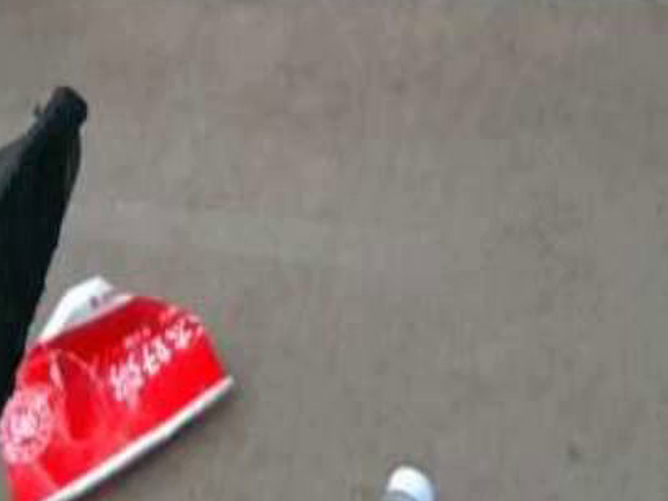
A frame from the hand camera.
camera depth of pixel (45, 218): 0.111 meters
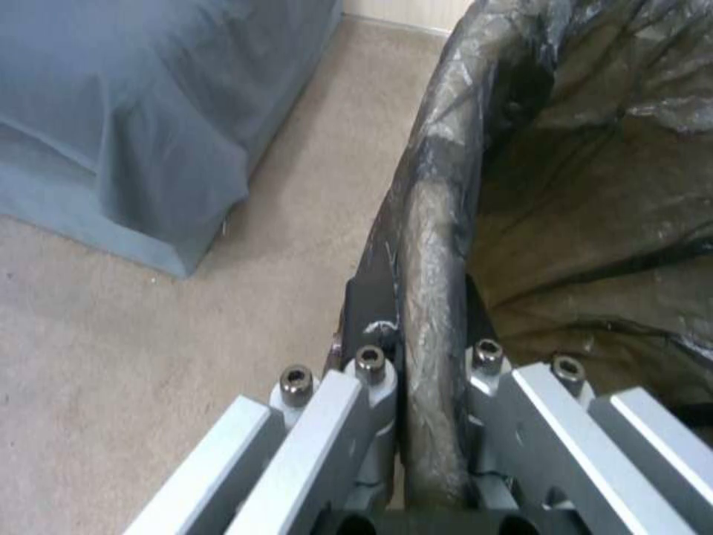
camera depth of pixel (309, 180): 0.717 meters
